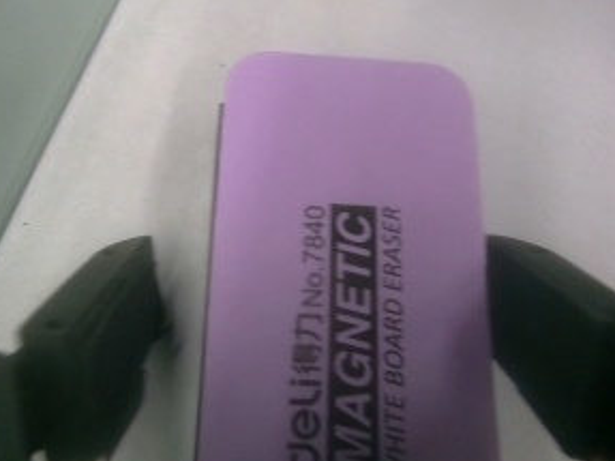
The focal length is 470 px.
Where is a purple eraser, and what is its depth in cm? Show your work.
Location: (346, 408)
Edge pixels: (211, 273), (483, 273)
Size in the image = 483 - 211 = 272 px
True size ≈ 4.6 cm
Distance from the camera = focal length · true size / size in the image = 470 · 4.6 / 272 = 7.9 cm
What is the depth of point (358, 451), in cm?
7.7
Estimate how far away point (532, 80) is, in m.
0.13
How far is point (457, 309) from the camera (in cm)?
8.3
